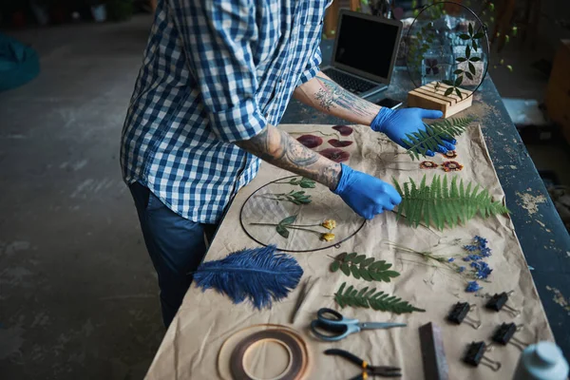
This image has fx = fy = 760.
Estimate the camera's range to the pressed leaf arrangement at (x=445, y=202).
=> 1.50 metres
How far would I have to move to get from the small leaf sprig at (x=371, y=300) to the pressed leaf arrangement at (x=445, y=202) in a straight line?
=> 0.30 metres
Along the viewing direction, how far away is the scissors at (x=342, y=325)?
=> 1.26 metres
